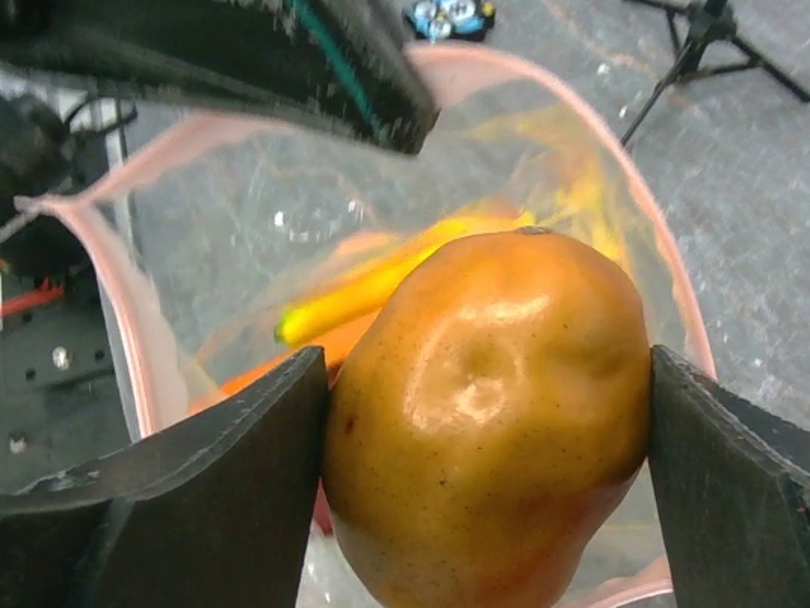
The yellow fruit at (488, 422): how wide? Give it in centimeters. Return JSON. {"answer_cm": 5.9}
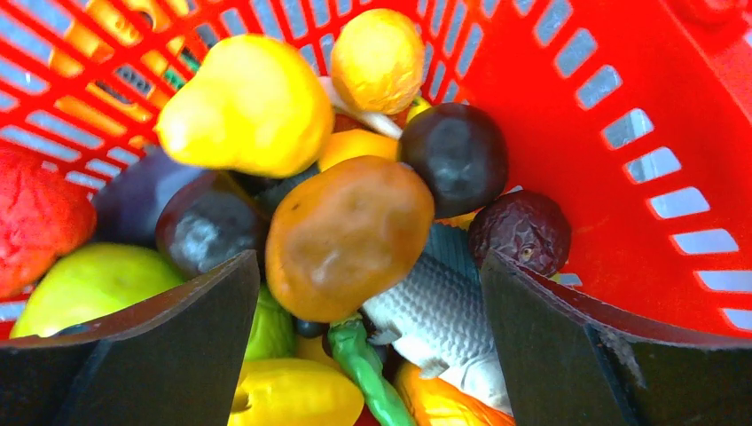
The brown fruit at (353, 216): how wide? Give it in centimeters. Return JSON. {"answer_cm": 8.3}
